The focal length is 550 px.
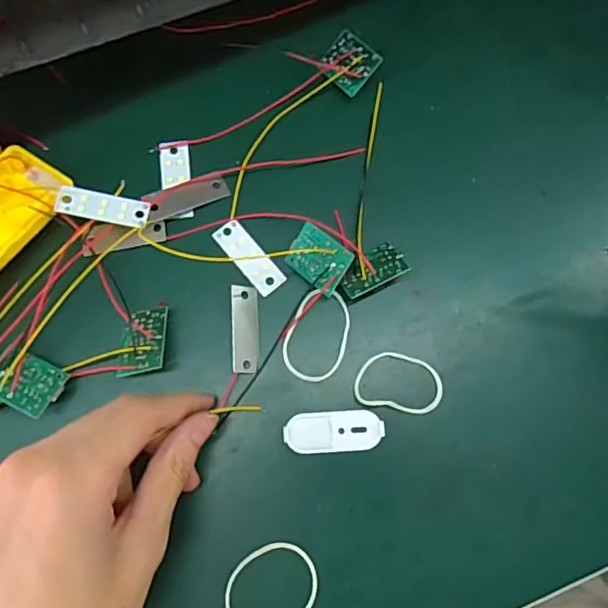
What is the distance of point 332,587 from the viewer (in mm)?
270

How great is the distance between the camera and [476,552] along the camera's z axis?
27.2 centimetres

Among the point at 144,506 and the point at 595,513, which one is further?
the point at 595,513

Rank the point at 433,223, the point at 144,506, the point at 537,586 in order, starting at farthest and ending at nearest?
the point at 433,223, the point at 537,586, the point at 144,506

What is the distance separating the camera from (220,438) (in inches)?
11.08

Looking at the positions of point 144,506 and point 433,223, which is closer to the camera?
point 144,506

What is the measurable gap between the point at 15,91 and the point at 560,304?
0.330 m

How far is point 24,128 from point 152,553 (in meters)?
0.243

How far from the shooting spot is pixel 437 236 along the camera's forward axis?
31.1 cm

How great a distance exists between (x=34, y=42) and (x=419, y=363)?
245 mm

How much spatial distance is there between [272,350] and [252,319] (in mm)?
19

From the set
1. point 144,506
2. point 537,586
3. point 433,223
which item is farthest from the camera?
point 433,223

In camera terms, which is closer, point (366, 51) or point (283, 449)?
point (283, 449)

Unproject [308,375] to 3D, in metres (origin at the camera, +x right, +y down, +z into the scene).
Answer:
(0.002, 0.037, 0.288)

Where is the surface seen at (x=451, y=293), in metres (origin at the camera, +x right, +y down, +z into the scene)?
(0.081, -0.006, 0.304)

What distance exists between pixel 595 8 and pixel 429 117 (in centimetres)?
13.8

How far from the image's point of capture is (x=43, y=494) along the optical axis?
19.9cm

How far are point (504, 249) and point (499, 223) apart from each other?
16mm

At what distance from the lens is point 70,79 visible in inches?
12.59

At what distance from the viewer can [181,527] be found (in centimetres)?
27.1

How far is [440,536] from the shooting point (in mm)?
274

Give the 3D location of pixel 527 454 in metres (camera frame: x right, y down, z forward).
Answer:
(0.117, 0.078, 0.288)

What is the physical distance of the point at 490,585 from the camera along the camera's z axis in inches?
10.55
